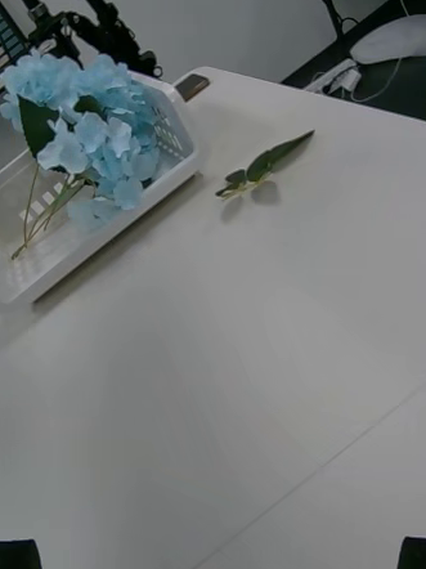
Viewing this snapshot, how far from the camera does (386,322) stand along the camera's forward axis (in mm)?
387

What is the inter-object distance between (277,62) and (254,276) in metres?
2.276

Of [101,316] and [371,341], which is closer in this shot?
[371,341]

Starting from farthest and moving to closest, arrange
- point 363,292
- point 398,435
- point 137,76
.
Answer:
1. point 137,76
2. point 363,292
3. point 398,435

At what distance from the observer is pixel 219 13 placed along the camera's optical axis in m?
2.280

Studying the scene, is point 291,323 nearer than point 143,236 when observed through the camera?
Yes

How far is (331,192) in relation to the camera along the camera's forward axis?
20.97 inches

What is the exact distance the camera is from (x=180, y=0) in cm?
219.5

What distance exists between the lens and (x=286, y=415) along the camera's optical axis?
37.5cm

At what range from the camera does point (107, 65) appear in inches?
28.27

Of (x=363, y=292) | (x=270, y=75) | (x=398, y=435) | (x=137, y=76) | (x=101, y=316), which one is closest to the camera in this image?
(x=398, y=435)

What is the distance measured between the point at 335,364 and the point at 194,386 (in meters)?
0.126

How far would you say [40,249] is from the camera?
31.34 inches

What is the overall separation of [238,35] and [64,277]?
2.030 metres

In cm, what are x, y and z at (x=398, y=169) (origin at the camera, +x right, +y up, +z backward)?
(18.3, 11.3, -50.4)

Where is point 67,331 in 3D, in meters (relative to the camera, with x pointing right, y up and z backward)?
(-0.176, -0.057, -0.610)

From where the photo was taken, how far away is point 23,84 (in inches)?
26.78

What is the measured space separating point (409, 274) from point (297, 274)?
103mm

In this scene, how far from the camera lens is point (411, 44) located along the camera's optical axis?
2094 mm

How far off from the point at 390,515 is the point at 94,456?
0.261 meters

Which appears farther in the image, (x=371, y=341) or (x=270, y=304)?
(x=270, y=304)

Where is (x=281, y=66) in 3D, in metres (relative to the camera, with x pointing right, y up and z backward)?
(0.333, 1.064, -2.506)

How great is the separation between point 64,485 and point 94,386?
4.13 inches
